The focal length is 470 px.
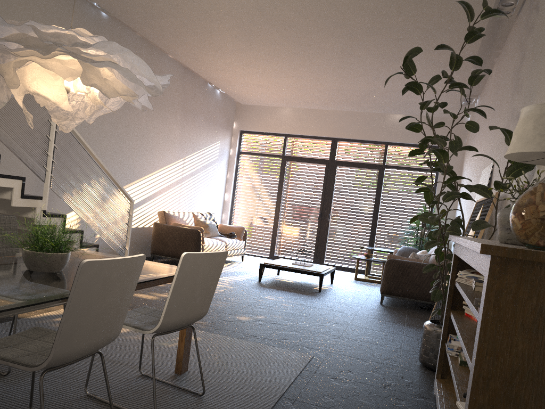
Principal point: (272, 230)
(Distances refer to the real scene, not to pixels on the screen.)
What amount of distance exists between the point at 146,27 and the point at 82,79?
479cm

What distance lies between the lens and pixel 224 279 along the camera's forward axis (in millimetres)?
7274

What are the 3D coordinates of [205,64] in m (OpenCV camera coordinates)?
(-1.12, -2.77, 7.88)

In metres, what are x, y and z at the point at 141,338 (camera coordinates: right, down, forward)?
(-1.07, 0.88, 3.85)

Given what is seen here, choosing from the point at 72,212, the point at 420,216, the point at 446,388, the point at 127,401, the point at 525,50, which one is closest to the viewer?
the point at 127,401

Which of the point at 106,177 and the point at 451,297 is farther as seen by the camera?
the point at 106,177

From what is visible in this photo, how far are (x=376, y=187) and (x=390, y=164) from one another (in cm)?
57

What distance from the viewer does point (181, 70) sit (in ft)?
27.9

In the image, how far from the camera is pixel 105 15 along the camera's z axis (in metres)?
6.44

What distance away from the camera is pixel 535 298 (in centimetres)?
177

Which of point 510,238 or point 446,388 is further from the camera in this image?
point 446,388

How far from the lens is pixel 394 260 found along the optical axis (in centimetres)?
681

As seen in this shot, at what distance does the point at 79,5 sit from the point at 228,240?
4.61 m

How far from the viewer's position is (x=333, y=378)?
3.51 m

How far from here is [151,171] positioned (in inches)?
317

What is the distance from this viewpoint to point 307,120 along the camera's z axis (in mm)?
10584

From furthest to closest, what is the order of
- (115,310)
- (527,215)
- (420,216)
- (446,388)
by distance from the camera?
(420,216)
(446,388)
(115,310)
(527,215)

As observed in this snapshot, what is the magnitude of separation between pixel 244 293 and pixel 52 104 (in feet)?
13.7

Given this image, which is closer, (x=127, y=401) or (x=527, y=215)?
(x=527, y=215)

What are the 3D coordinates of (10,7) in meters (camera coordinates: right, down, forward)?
(-2.80, -2.38, 5.04)

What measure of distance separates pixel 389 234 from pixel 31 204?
751 centimetres

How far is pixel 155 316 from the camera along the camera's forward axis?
113 inches

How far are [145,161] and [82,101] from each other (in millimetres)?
5253
